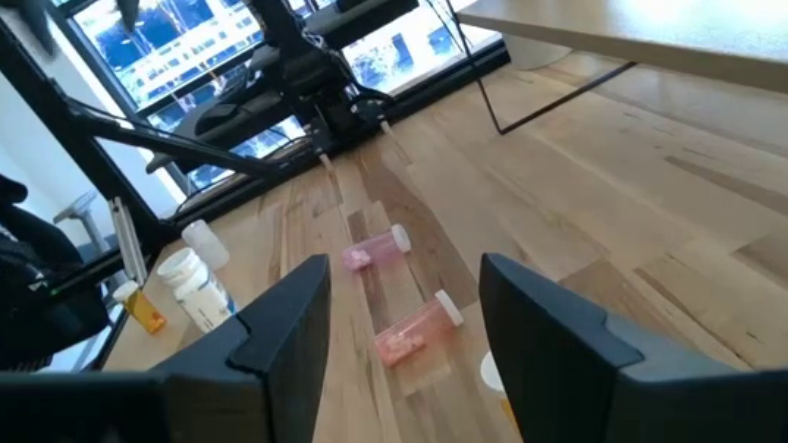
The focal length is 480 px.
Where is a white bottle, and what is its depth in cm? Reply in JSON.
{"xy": [187, 276], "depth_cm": 44.3}
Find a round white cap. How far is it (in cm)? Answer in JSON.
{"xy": [486, 380], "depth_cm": 27.6}
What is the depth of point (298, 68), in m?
0.69
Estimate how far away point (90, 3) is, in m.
2.31
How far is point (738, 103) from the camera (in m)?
0.39
